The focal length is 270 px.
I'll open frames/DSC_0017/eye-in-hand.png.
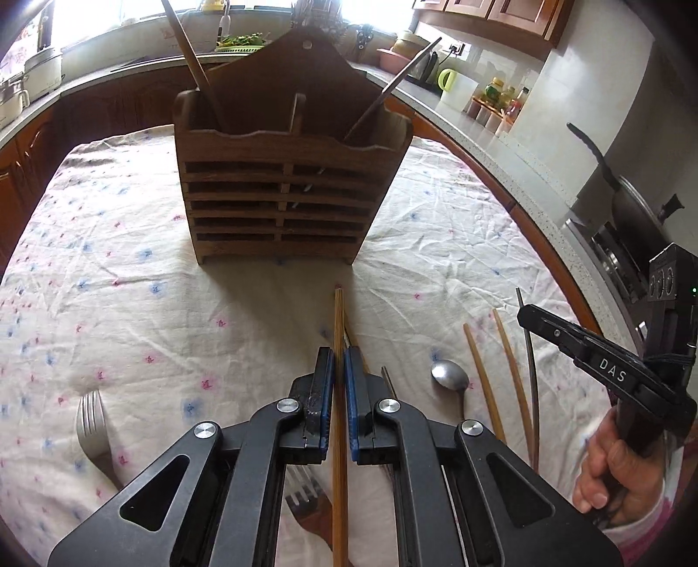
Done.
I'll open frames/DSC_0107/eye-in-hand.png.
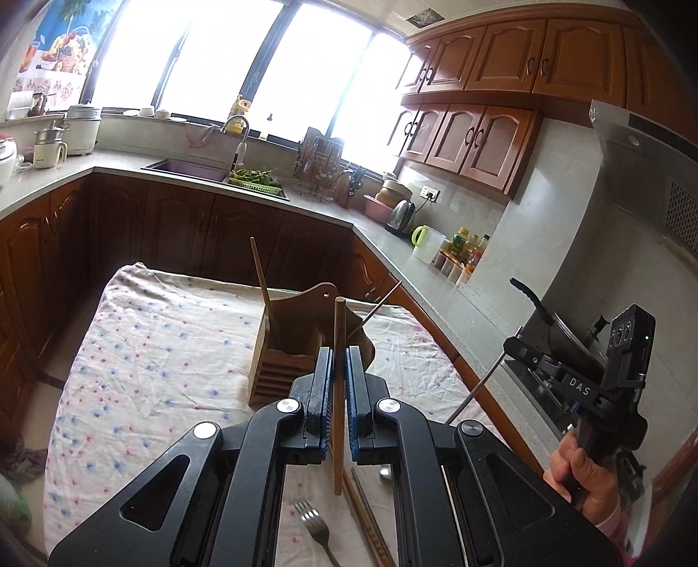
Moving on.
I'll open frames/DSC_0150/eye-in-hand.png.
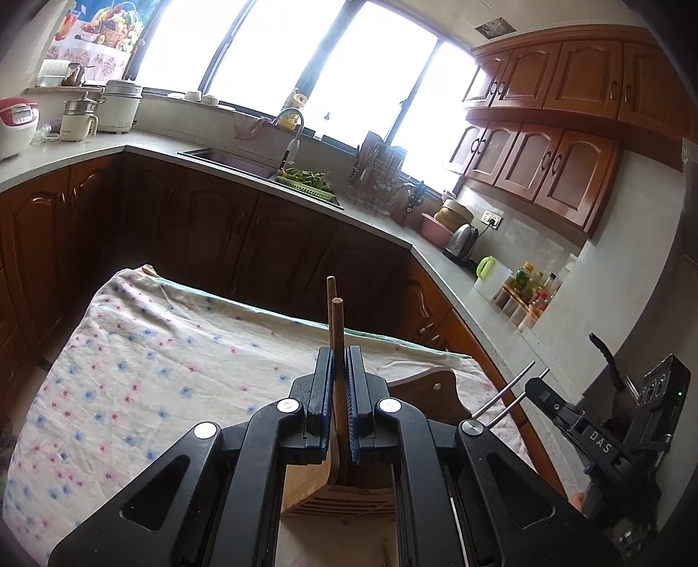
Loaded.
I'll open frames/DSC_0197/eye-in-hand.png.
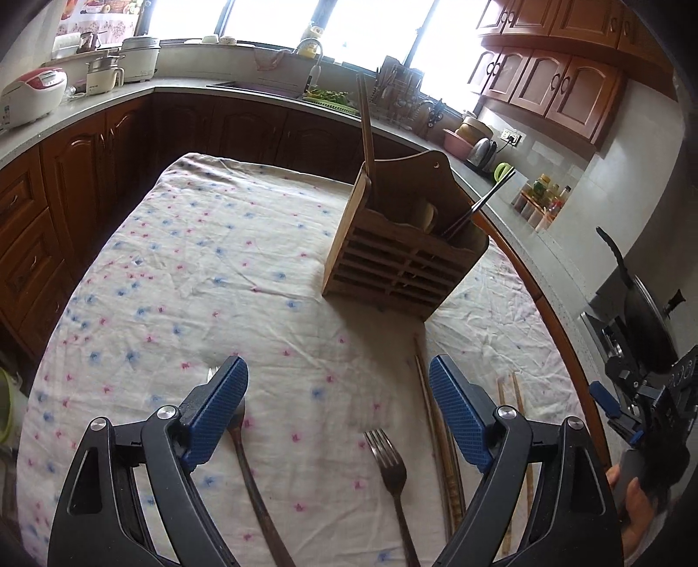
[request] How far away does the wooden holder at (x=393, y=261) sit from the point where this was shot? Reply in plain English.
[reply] Looking through the camera, the wooden holder at (x=393, y=261) is about 27.1 cm away.
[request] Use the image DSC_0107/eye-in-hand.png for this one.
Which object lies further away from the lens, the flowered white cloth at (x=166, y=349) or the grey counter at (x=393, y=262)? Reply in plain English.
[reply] Of the flowered white cloth at (x=166, y=349) and the grey counter at (x=393, y=262), the one with the larger depth is the grey counter.
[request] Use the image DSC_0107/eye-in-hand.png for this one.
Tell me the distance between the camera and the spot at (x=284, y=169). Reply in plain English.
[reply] The camera sees the spot at (x=284, y=169) at a depth of 162.0 cm.
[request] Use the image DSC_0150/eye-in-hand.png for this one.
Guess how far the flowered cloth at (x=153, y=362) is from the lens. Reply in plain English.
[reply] The flowered cloth at (x=153, y=362) sits 26.0 cm from the camera.
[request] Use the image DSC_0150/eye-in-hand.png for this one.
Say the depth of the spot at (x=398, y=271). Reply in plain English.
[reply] Measured from the camera, the spot at (x=398, y=271) is 125.9 cm away.
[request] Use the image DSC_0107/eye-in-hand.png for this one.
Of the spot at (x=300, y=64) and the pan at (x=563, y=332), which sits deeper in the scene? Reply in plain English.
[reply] Seen from the camera, of the spot at (x=300, y=64) and the pan at (x=563, y=332) the further one is the spot at (x=300, y=64).
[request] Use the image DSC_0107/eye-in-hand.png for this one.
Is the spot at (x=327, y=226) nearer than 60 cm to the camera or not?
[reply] no
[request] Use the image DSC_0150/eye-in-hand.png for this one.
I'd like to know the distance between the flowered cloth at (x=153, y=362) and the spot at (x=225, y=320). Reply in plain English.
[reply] Taking depth into account, the flowered cloth at (x=153, y=362) and the spot at (x=225, y=320) are 13.8 cm apart.
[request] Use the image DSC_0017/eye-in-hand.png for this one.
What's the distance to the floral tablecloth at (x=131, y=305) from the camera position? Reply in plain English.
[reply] From the lens, the floral tablecloth at (x=131, y=305) is about 16.6 cm away.
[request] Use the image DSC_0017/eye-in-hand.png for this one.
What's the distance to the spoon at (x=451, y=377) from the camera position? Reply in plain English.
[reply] The camera is separated from the spoon at (x=451, y=377) by 19.5 cm.
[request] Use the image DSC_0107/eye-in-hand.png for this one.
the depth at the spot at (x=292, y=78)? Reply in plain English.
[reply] Seen from the camera, the spot at (x=292, y=78) lies at a depth of 148.1 cm.
